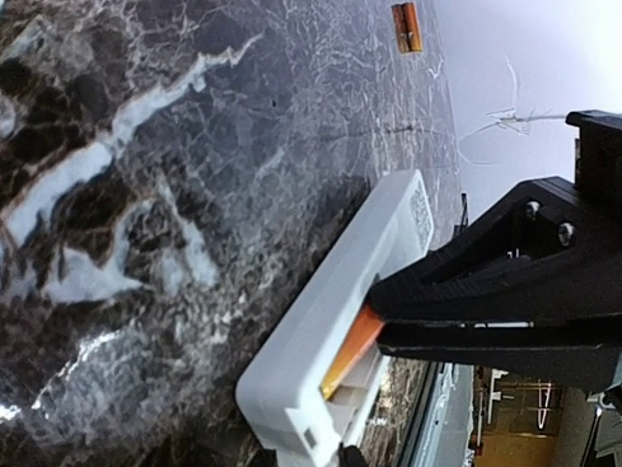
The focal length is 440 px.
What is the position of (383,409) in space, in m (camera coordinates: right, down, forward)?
(0.040, 0.095, 0.221)

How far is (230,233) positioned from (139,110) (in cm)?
3.8

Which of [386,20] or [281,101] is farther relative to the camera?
[386,20]

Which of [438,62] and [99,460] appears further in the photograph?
[438,62]

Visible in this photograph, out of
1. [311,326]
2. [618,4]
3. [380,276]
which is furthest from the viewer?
[618,4]

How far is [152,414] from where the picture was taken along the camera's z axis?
75 millimetres

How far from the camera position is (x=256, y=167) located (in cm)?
11.5

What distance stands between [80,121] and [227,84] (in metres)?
0.046

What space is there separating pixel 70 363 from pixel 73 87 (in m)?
0.045

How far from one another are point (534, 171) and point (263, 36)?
0.685 meters

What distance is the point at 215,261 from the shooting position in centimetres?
9.7

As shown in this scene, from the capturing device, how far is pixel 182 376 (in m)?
0.085

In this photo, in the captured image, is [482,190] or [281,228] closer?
[281,228]

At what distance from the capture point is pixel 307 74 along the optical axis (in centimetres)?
14.6

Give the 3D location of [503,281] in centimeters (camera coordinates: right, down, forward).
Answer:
(5.2, 1.3, 11.0)

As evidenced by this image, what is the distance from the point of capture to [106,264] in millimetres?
69

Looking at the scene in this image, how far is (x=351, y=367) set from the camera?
0.117m

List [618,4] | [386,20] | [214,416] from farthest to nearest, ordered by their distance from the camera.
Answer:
[618,4]
[386,20]
[214,416]

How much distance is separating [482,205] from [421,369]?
19.38 inches

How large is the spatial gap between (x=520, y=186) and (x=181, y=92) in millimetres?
118

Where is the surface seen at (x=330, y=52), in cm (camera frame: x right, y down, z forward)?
(0.8, -7.4, 16.8)

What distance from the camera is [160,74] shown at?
8.1 centimetres

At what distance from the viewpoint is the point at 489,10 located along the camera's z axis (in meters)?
0.595
